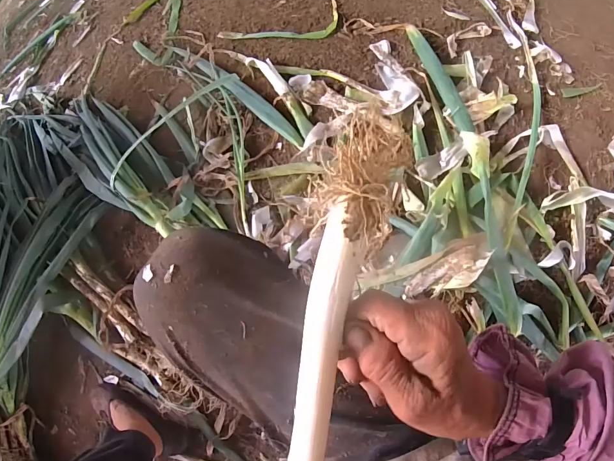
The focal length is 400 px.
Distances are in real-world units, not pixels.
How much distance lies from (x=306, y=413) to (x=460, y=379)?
0.287ft

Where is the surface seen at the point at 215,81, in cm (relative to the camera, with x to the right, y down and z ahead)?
(-21.0, -31.6, 79.5)

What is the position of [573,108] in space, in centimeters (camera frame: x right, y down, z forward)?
(55.5, -29.8, 70.3)

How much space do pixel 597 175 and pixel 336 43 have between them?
2.084ft

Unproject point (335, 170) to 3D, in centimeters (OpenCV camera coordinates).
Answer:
(4.9, -10.9, 72.2)

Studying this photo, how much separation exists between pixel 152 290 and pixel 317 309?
0.517 feet

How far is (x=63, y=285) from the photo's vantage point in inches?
28.90

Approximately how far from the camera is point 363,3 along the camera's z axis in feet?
2.75

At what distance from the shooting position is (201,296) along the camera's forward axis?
28.8cm

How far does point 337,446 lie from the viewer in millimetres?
286

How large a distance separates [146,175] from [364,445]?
26.60 inches

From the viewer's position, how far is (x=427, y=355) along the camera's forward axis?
188 mm

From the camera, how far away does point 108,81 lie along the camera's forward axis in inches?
35.48

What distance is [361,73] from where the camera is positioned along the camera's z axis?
785mm

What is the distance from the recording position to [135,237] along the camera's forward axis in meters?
0.78

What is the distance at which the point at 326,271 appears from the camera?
0.20m
